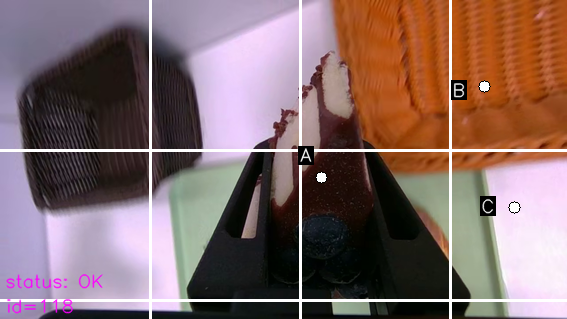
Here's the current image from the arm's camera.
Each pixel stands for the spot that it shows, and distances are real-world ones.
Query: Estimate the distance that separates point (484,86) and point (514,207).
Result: About 0.104 meters
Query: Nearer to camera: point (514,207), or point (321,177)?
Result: Point (321,177)
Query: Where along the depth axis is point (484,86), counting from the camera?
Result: About 0.238 meters
